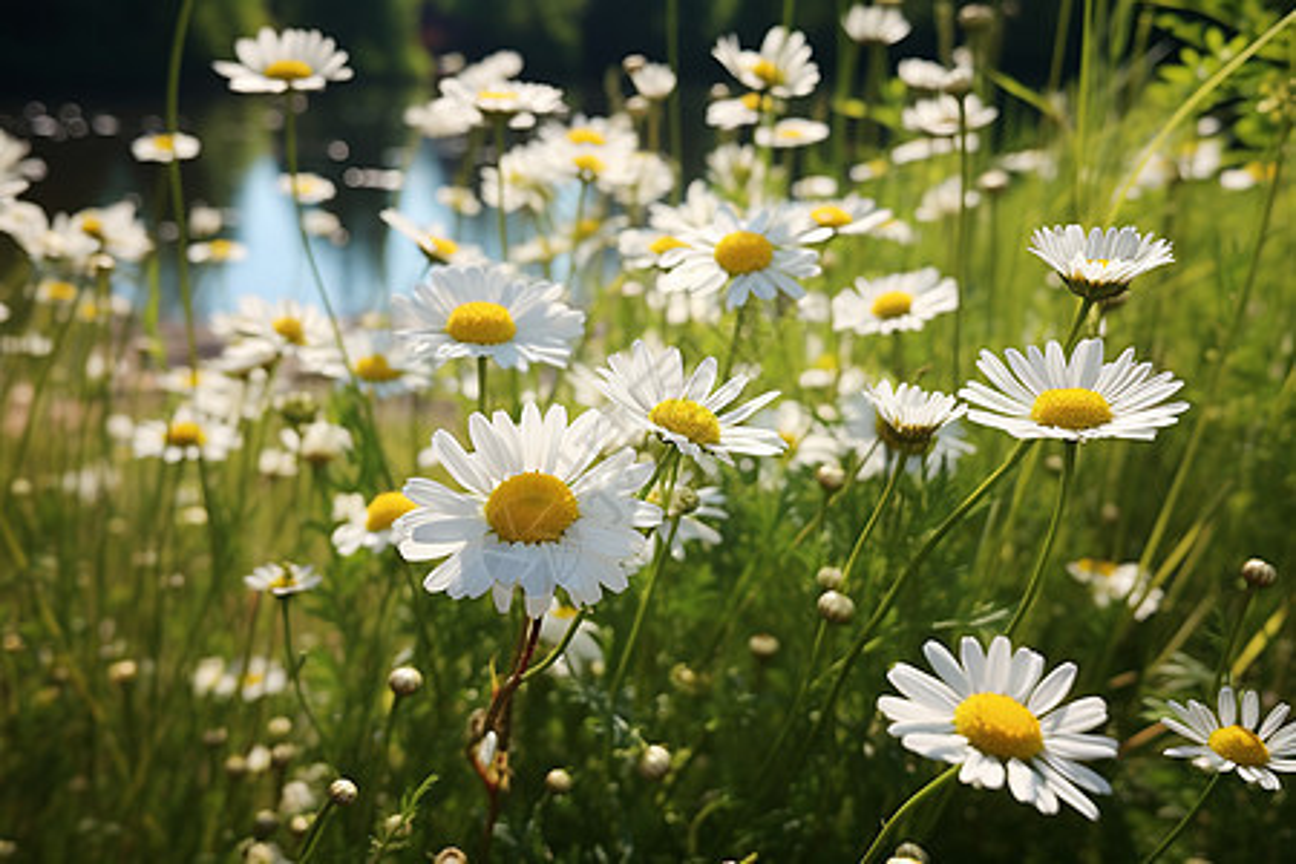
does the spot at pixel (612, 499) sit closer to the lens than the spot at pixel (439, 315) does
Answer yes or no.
Yes
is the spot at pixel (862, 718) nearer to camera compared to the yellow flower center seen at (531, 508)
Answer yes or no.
No
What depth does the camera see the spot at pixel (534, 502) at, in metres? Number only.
0.306
